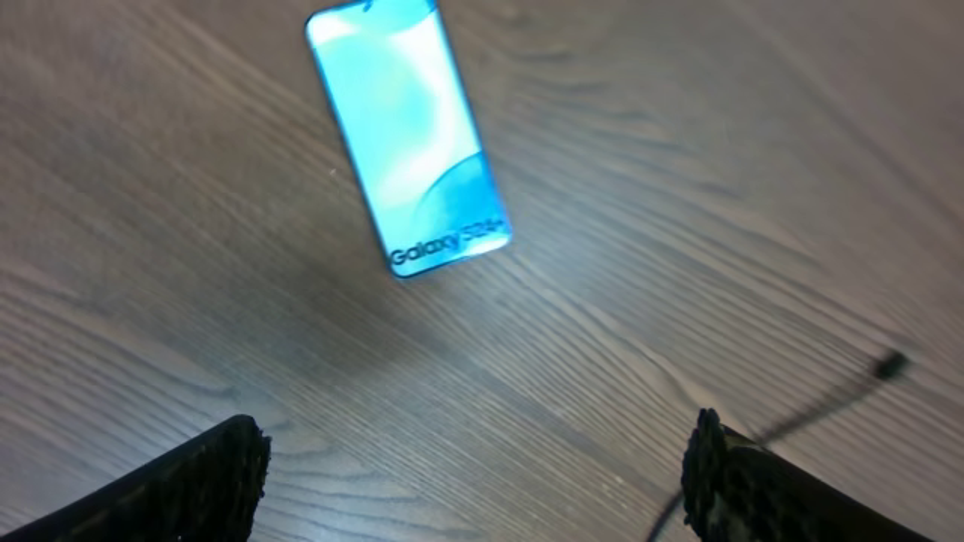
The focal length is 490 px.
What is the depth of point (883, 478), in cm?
36.3
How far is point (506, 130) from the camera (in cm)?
30.0
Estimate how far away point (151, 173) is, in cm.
27.5
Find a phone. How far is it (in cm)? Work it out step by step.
Position in the image: (377, 38)
Edges: (349, 149), (469, 109)
Apparent size = sqrt((469 - 349)**2 + (149 - 109)**2) = 126 px
True size ~ 7.3 cm
Depth = focal length * true size / apparent size = 490 * 7.3 / 126 = 28.4 cm
